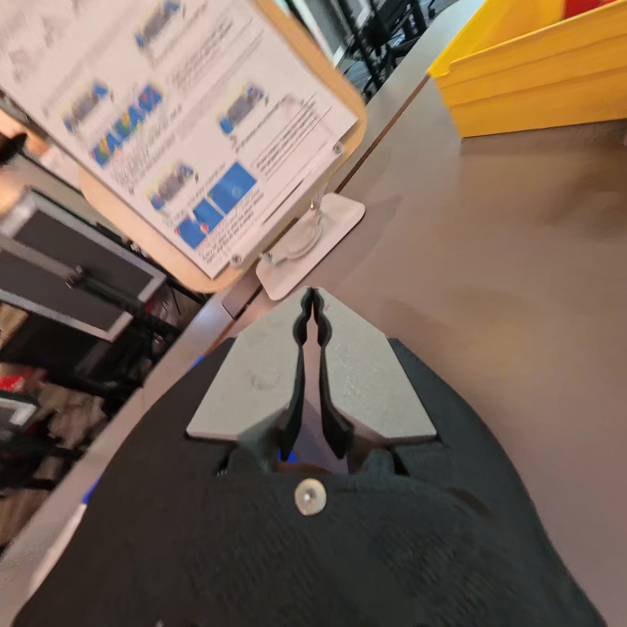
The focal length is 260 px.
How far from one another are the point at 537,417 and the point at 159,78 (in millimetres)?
516

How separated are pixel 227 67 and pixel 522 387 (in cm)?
46.1

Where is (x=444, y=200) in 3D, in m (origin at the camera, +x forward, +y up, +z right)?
(0.340, 0.146, 0.170)

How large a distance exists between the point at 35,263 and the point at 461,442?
847 mm

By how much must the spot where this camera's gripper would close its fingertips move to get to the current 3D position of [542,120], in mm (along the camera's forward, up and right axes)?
(141, 202, 256)

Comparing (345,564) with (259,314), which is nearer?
(345,564)

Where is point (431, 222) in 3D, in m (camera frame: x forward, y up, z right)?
(0.334, 0.115, 0.150)

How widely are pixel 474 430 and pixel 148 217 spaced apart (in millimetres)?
403

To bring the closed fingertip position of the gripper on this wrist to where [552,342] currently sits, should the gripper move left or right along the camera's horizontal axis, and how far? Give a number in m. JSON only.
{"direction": "right", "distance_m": 0.181}

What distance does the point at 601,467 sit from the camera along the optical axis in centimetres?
15.5

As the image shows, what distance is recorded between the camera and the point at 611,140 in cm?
24.9

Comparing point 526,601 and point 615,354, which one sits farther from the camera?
point 615,354

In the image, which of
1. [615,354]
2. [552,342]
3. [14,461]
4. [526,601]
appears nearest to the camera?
[526,601]

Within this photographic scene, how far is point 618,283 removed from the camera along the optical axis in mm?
193

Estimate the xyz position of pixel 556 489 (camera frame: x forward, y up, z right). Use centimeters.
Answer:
(16.1, -10.8, 14.9)

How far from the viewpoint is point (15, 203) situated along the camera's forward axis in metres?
0.54

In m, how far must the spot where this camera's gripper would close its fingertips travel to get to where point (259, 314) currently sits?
0.34

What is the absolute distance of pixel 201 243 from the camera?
35.0cm

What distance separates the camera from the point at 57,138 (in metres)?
0.32

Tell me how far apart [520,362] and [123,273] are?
815mm

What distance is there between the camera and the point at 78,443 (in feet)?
7.77

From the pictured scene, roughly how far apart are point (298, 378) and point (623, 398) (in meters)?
0.22

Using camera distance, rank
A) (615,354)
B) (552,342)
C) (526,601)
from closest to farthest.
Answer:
(526,601), (615,354), (552,342)

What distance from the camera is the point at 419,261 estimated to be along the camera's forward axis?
315 millimetres

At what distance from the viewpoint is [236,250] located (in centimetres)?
35.0

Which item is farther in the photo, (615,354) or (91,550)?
(615,354)

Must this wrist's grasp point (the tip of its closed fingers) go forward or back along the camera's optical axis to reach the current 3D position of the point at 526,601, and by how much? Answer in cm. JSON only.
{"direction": "back", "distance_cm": 11.4}
